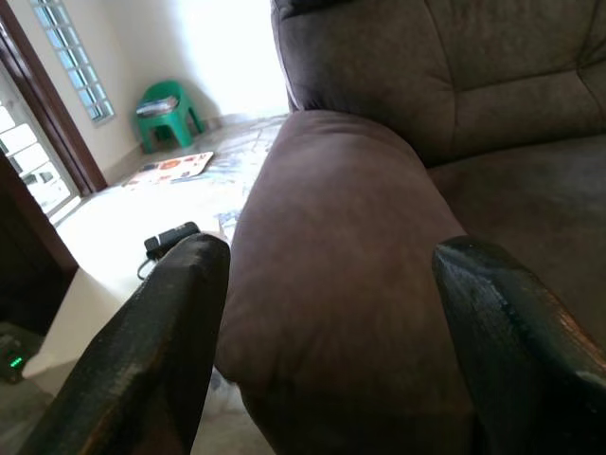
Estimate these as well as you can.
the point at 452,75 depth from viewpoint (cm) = 70.9
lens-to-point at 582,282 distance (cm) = 40.8
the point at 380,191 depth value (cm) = 42.0
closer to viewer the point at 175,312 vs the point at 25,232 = point at 175,312
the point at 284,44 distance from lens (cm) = 75.9
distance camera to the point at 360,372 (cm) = 27.8
